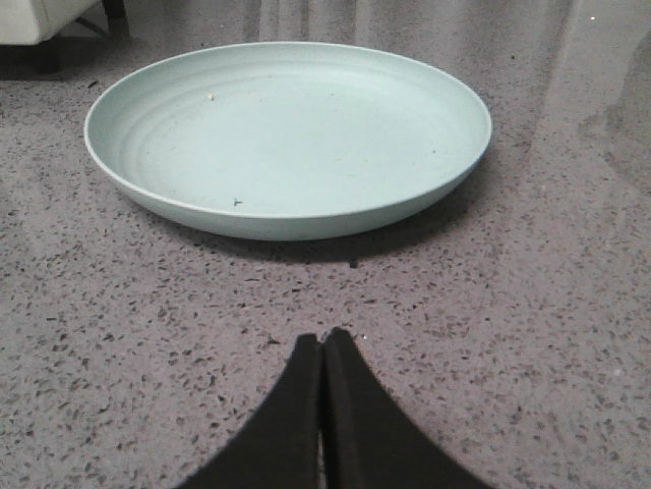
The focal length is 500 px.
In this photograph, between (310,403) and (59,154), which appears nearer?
(310,403)

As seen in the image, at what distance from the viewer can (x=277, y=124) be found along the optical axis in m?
0.295

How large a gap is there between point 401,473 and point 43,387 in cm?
13.4

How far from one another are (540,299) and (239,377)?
0.377ft

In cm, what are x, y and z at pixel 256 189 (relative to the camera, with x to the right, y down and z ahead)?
(-3.1, -2.1, 24.0)

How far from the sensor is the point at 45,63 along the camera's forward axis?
349mm

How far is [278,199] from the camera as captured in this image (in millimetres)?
235

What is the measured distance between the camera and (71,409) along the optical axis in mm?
149

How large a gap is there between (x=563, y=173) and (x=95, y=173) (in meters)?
0.241

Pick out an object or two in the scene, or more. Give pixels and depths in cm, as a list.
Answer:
- empty pale green plate [285,132]: 28.7 cm

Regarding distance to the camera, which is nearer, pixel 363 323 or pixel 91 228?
pixel 363 323

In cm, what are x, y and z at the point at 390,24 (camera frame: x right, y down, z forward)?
(6.5, -19.9, 48.3)

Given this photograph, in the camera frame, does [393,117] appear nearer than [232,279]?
No

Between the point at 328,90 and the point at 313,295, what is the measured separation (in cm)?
18.6

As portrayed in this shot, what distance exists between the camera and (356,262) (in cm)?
20.5

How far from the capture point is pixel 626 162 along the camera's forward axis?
276 millimetres

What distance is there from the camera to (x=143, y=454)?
0.139 metres

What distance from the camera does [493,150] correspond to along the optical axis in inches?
11.16
